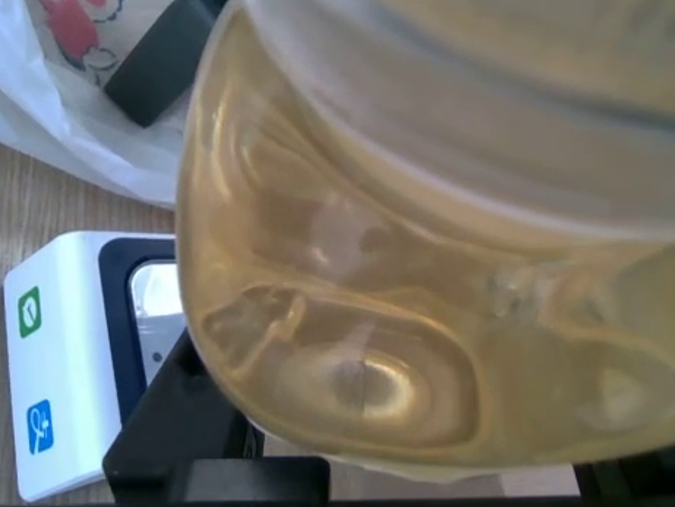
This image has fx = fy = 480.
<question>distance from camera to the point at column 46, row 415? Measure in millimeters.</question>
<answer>177 millimeters.</answer>
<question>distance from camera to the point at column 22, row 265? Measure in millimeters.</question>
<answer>192 millimeters.</answer>
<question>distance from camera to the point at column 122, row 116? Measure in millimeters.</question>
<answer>327 millimeters.</answer>
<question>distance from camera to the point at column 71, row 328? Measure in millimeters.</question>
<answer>178 millimeters.</answer>
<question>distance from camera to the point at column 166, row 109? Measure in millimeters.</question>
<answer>327 millimeters.</answer>
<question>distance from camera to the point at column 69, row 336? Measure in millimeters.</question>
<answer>177 millimeters.</answer>
